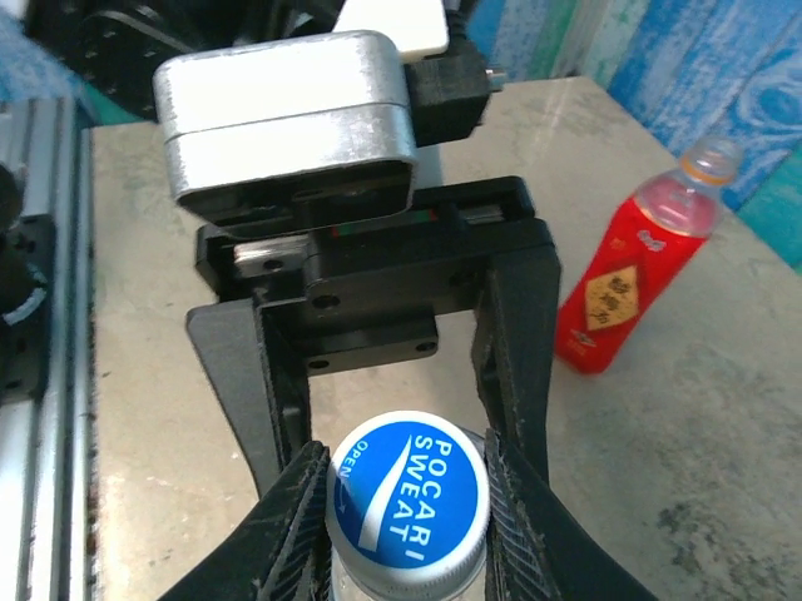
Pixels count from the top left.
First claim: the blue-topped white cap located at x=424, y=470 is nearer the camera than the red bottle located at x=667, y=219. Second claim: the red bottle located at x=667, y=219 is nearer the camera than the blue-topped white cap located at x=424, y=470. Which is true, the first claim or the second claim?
The first claim.
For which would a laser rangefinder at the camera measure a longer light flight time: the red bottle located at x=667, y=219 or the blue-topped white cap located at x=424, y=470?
The red bottle.
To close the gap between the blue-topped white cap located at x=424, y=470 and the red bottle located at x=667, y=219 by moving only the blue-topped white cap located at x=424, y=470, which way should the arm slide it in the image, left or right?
Right.
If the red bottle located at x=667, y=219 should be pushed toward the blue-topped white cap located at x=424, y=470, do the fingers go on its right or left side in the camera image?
Right.
